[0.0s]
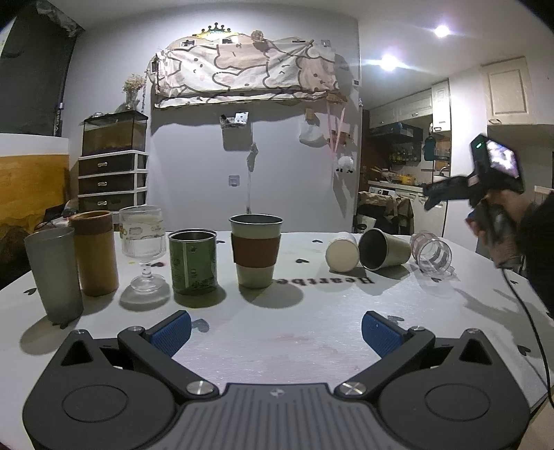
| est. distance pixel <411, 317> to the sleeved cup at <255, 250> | 25 cm. |
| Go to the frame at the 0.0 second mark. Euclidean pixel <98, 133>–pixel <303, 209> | 116 cm. |
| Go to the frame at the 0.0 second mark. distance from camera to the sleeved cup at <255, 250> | 38 cm. |
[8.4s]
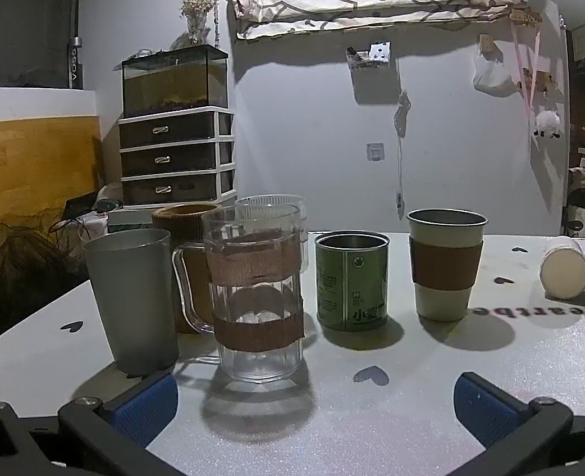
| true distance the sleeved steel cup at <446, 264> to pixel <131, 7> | 154 cm. |
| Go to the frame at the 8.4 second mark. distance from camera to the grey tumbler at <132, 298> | 32 cm. |
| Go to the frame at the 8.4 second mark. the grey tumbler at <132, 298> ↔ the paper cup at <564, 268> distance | 46 cm. |
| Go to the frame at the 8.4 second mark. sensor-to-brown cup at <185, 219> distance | 38 cm. |
